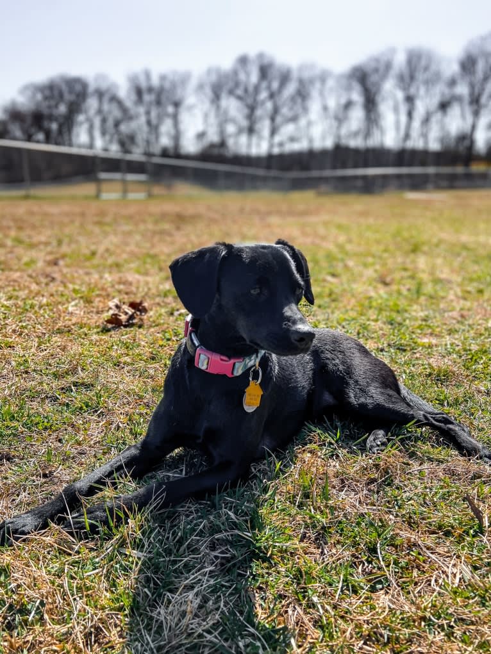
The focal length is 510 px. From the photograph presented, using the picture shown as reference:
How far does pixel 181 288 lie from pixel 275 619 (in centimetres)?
141

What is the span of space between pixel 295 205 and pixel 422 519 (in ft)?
71.4

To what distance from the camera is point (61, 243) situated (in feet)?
26.4

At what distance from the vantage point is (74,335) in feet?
13.2

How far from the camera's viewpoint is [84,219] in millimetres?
11672

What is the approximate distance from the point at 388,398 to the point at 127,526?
5.42 feet

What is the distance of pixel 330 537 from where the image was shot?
2180 millimetres

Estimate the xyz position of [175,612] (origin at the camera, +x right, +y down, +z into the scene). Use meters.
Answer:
(-0.24, 1.00, 1.80)

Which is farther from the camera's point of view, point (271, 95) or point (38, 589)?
point (271, 95)

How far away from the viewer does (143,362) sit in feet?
12.0

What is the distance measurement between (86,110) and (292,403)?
174 ft

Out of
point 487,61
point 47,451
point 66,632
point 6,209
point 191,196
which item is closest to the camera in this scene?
point 66,632

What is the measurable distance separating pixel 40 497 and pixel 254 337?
4.11 ft

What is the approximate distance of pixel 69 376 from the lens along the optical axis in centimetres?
339

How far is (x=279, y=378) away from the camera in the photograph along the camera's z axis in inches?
115

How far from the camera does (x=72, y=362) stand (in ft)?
11.6

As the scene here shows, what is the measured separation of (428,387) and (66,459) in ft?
7.72

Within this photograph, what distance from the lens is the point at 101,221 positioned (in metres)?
11.4

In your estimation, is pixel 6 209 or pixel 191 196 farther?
pixel 191 196

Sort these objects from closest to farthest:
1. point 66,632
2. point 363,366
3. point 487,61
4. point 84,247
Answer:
point 66,632 → point 363,366 → point 84,247 → point 487,61

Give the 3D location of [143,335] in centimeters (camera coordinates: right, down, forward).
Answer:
(-82, 7, 411)

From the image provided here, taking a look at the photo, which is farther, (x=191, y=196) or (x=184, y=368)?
(x=191, y=196)

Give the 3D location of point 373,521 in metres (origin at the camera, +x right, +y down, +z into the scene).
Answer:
(0.56, 0.85, 2.25)
